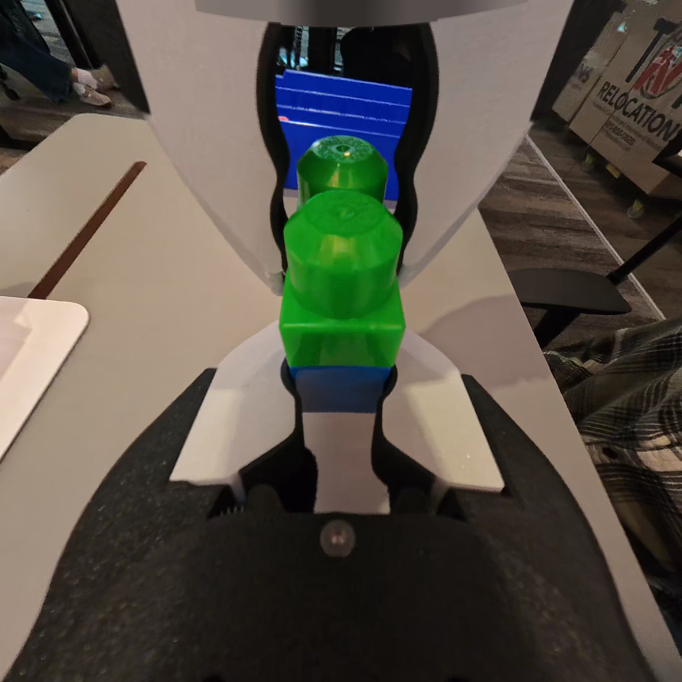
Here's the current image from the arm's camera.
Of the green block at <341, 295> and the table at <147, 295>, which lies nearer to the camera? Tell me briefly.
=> Closer: the green block
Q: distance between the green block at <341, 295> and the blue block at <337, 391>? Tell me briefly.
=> Straight line: 4.6 cm.
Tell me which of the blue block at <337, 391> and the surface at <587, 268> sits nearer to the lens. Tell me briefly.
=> The blue block at <337, 391> sits closer.
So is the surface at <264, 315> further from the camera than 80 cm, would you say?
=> No
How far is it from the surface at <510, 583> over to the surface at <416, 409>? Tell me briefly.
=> It's about 4.0 cm.
